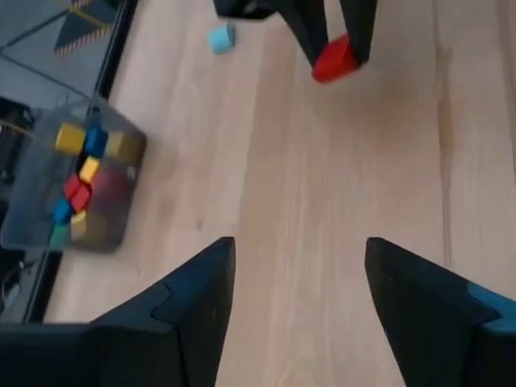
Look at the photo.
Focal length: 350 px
When the red block at [335, 63] is pulled away from the small solid blue block at [221, 36], which side of the red block at [335, 63] goes last, left or right? left
Approaching the small solid blue block at [221, 36] to sweep it over to the red block at [335, 63]: come at it from the left or right, in camera terms? left
